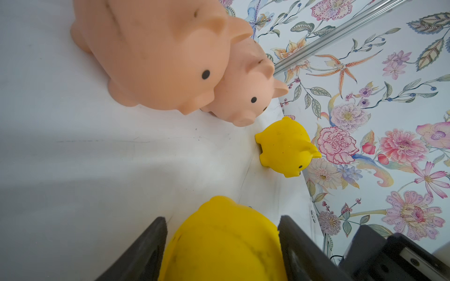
the pink piggy bank at pixel [247, 87] offset left or right of the fingertips: Right: 2.8 cm
finger-to-yellow piggy bank at pixel [289, 151] gap: 24.6 cm
the pink piggy bank at pixel [247, 87] forward offset from the gripper tips along the gripper's pointing direction: 12.5 cm
TCP vertical move in camera frame for the pink piggy bank at pixel [247, 87]: Up
